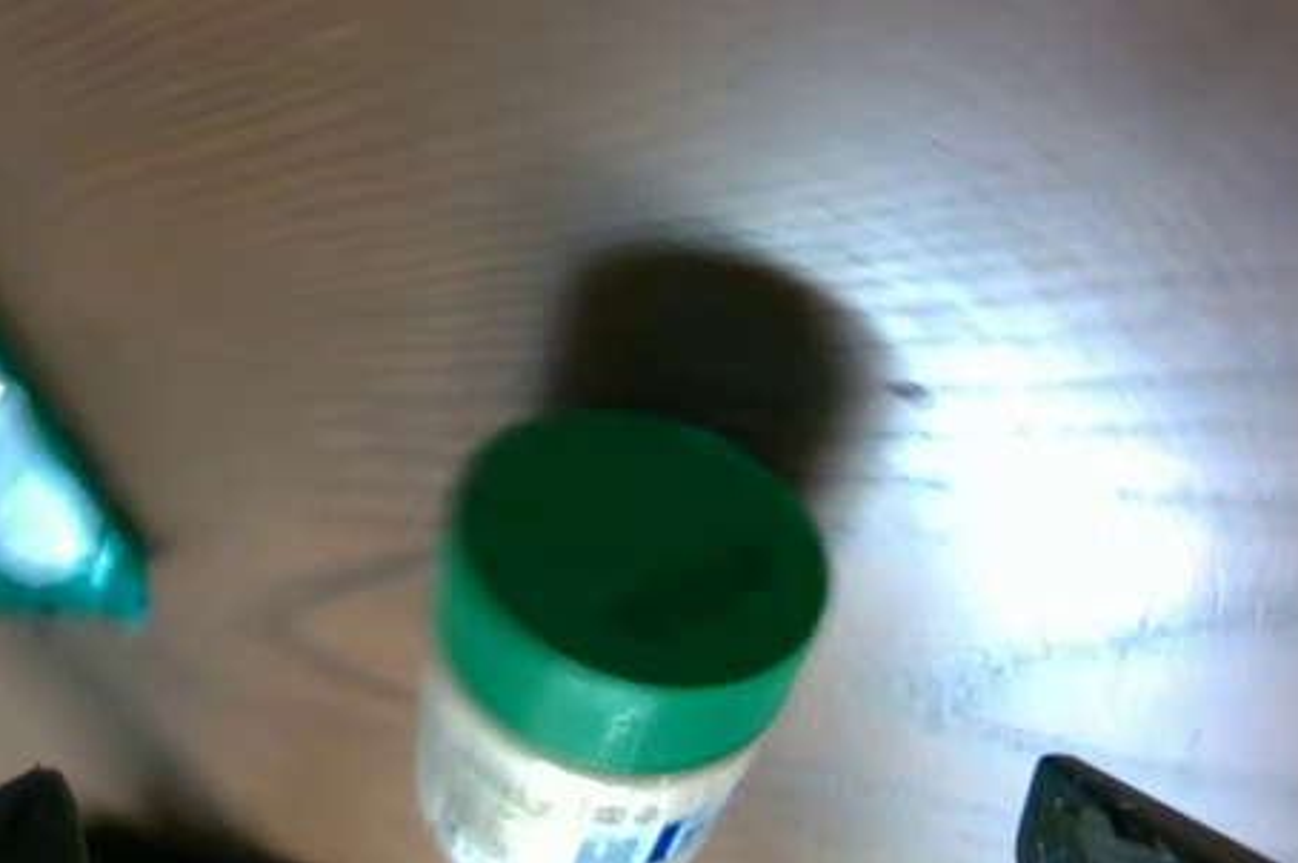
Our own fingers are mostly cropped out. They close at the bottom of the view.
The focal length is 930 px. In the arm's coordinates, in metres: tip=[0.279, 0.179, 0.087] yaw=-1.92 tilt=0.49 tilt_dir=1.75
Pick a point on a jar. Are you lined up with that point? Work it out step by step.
Jar: at (636, 567)
Where the gripper would land: (772, 387)
Gap right in the image: about -0.008 m
Gap up in the image: about -0.009 m
Image right, in the arm's axes = (cos(yaw), sin(yaw)) = (cos(-1.92), sin(-1.92)) = (-0.342, -0.940)
Image up, in the arm's axes = (-sin(yaw), cos(yaw)) = (0.940, -0.342)
Move = gap right * image right + gap up * image up = -0.008 * (-0.342, -0.940) + (-0.009) * (0.940, -0.342) = (-0.006, 0.011) m
Goal = tip + move = (0.279, 0.179) + (-0.006, 0.011) = (0.273, 0.190) m
Distance to move = sqrt((-0.006)^2 + 0.011^2) = 0.013 m
Lined up (within 0.02 m)? 0.013 < 0.02, so yes
